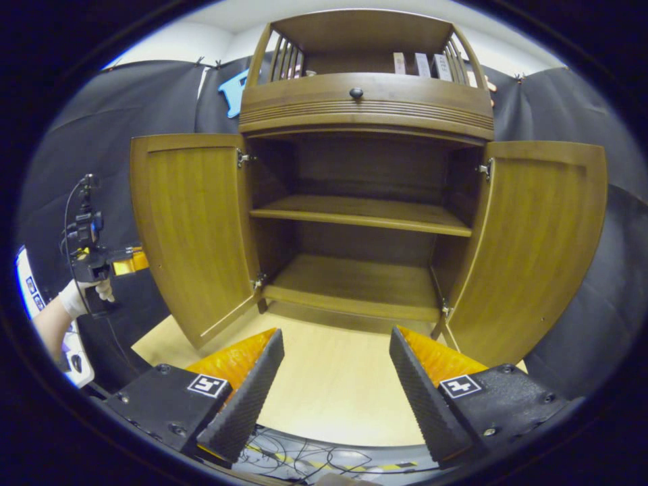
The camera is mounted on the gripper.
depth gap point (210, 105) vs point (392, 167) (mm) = 126
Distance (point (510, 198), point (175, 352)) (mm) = 945
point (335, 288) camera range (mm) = 683
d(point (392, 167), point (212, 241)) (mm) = 643
